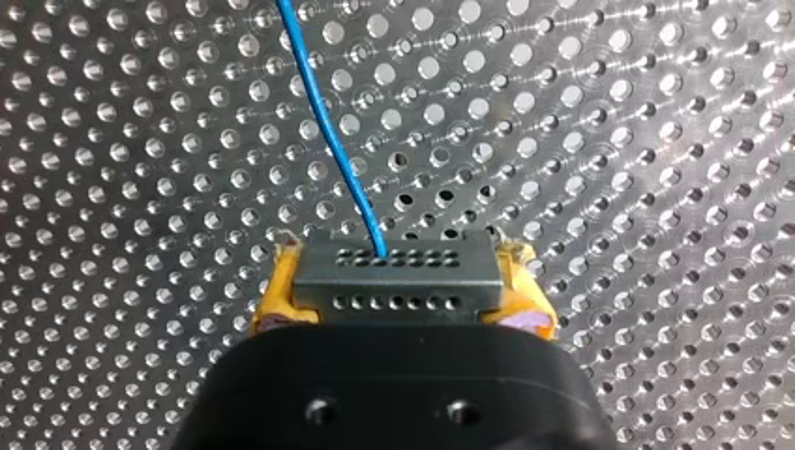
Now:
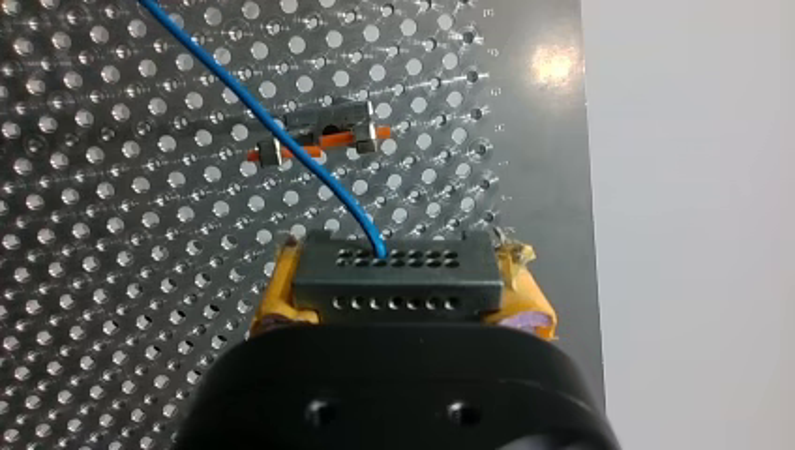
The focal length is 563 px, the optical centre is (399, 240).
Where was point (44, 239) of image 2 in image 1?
[566, 52]
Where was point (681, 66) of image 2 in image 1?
out of view
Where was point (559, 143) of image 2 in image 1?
out of view
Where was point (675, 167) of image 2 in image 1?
out of view
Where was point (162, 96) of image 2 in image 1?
out of view
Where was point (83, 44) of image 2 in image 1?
out of view
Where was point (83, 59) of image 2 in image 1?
out of view
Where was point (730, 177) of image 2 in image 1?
out of view
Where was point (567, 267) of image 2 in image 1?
out of view
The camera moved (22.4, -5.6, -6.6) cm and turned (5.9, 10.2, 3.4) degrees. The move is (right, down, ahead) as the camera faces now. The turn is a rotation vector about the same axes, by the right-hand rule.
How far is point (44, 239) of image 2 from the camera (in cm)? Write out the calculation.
Match in image 1: (566, 52)
Lens distortion: small
Corrected for the turn = (566, 52) rotated by (-5.9, -10.2, -3.4) degrees = (449, 114)
Parallax in x = 449 − 44 = 405 px
Pixels from centre = 449 − 399 = 50 px
Depth = (focal length × move right − pixels from centre × move ahead) / parallax = (563 × 22.4 − 50 × (-6.6)) / 405 = (12611.2 − (-330)) / 405 = 12941.2 / 405 = 32.0 cm
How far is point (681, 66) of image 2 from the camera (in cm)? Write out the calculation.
Match in image 1: out of view, so can't triangulate
Depth ≈ 37.0 cm
